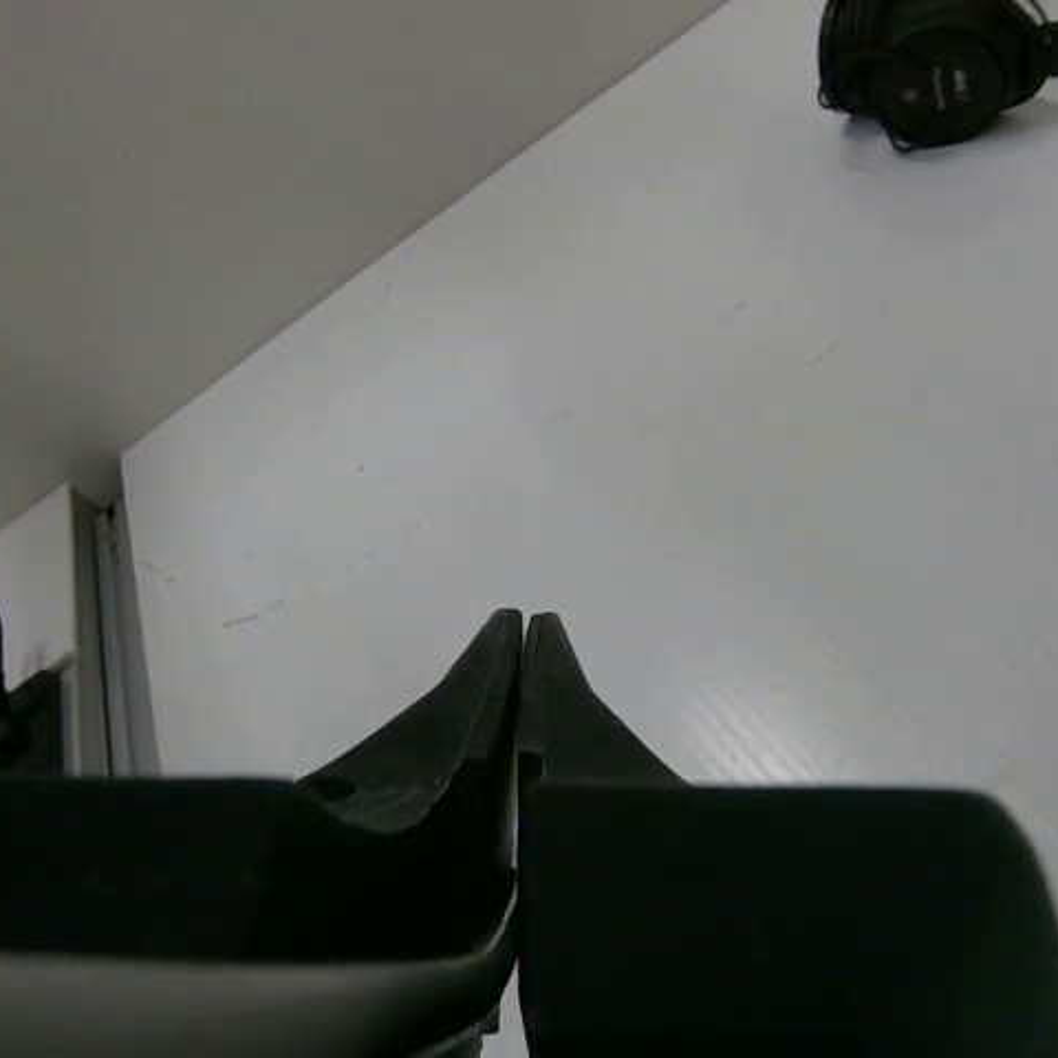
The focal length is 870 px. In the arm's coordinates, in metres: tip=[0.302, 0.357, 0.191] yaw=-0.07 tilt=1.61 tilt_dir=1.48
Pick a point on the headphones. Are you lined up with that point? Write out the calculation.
Headphones: at (929, 67)
Where the gripper would land if it went straight down: (782, 934)
Gap right in the picture ≈ 0.153 m
Gap up in the picture ≈ 0.369 m
Picture right, in the arm's axes = (cos(yaw), sin(yaw)) = (cos(-0.07), sin(-0.07)) = (0.998, -0.070)
Picture up, in the arm's axes = (-sin(yaw), cos(yaw)) = (0.070, 0.998)
Move = gap right * picture right + gap up * picture up = 0.153 * (0.998, -0.070) + 0.369 * (0.070, 0.998) = (0.179, 0.358) m
Target = tip + move = (0.302, 0.357) + (0.179, 0.358) = (0.481, 0.715) m
Distance to move = sqrt(0.179^2 + 0.358^2) = 0.400 m
Lined up (within 0.02 m)? 0.400 >= 0.02, so no
